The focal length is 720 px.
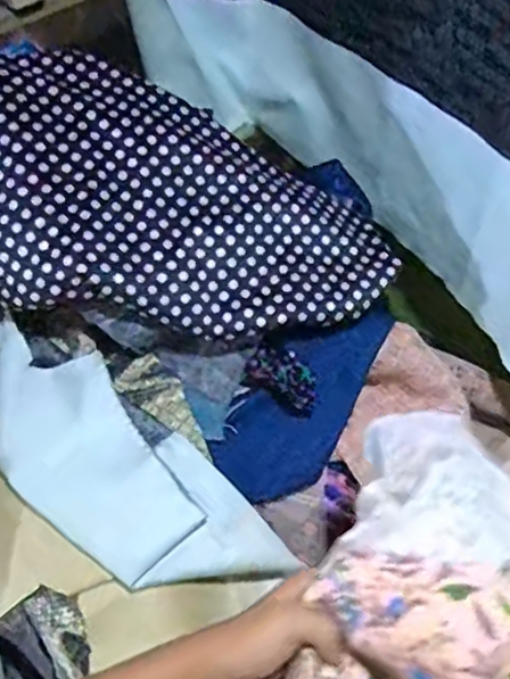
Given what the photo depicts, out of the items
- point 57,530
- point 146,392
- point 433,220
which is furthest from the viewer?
point 433,220

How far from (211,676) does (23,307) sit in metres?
0.470

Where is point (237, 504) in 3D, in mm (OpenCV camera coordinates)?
(-19, 181, 782)

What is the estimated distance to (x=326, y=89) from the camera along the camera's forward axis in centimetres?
107.1

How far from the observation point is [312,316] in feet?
2.639

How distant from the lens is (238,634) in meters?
0.423

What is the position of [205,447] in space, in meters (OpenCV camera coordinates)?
(-0.056, 0.121, 0.803)

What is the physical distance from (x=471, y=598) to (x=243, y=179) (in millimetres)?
549

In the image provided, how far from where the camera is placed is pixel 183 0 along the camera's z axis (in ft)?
3.361

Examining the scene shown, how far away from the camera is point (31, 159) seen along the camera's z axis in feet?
2.525

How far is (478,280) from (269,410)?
1.077 feet

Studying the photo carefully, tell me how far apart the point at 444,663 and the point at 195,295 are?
0.480 m

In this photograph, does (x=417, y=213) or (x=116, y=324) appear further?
(x=417, y=213)

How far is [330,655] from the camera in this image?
16.94 inches

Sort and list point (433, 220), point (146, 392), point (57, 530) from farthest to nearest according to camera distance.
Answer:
1. point (433, 220)
2. point (146, 392)
3. point (57, 530)

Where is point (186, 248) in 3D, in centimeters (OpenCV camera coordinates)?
(-7.5, -9.8, 78.1)

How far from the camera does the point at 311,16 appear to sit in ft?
3.284

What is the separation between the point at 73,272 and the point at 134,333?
0.110 metres

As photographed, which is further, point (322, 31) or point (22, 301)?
point (322, 31)

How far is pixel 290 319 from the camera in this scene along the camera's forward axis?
80.1 cm

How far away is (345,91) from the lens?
1.040 m
